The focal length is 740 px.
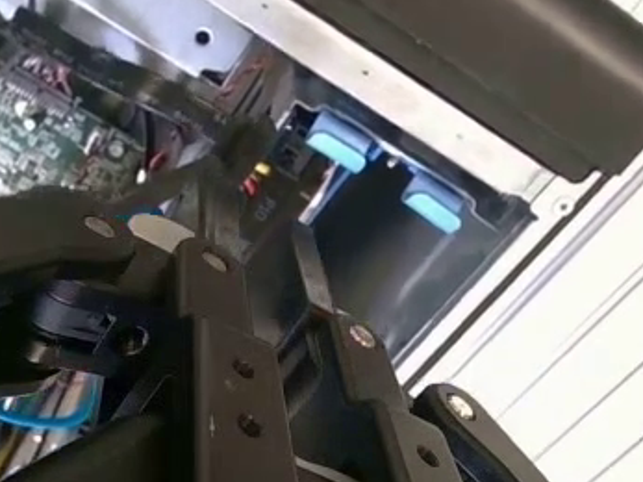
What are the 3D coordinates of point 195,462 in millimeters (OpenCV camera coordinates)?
(-13, 23, 76)

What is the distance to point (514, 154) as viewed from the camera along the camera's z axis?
0.615 ft

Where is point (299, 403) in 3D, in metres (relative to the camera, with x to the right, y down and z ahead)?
(-0.004, 0.028, 0.128)

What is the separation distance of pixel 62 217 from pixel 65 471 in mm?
47

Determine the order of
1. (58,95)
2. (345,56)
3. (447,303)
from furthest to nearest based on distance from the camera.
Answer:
(58,95) → (447,303) → (345,56)

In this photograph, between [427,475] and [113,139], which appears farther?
[113,139]

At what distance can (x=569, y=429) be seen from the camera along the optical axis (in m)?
0.434

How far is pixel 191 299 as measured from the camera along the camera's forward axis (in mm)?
114

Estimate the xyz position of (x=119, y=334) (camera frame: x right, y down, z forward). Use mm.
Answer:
(-32, 15, 113)

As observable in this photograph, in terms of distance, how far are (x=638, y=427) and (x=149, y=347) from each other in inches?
15.39

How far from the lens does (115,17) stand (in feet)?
0.773

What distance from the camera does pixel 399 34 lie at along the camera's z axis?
0.566 ft

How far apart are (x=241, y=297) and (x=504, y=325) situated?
30.3cm

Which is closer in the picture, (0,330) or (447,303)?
(0,330)

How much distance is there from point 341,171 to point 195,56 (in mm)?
63

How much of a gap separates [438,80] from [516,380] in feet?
0.913

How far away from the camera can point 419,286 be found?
9.51 inches

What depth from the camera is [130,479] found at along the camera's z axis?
7.7cm

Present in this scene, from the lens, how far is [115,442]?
0.264 ft

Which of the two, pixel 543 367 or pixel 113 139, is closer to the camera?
pixel 113 139

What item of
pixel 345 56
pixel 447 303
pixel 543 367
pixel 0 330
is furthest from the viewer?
pixel 543 367

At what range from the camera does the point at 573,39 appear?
0.177m

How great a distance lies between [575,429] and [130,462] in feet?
1.308
